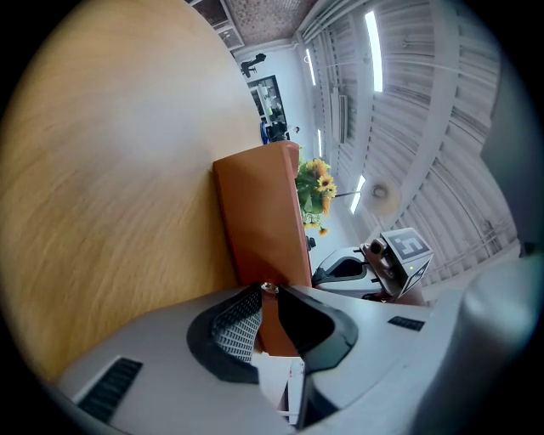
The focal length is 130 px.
**Question:** Distance of point (368, 238) from the lens? Reply in plain English.
**Answer:** Roughly 2.90 m.

**Question:** How much farther away does point (330, 127) sit than point (225, 244)? Reply in plain English.
**Answer:** Around 3.52 m deeper.

**Question:** Of point (195, 211) and point (343, 128), is the latter farther from the camera? Write 1 for yes and 0 for no.
**Answer:** 1

**Question:** Could you tell me how far apart point (336, 161) and point (195, 211) really are? Reply in plain English.
**Answer:** 5.38 m

**Question:** Depth comparison between point (251, 270) and point (336, 161): which is farther? Reply in plain English.
**Answer:** Point (336, 161) lies farther out.

**Question:** How far is point (343, 128) away from point (225, 244)? Reply in plain English.
**Answer:** Just about 4.19 m.

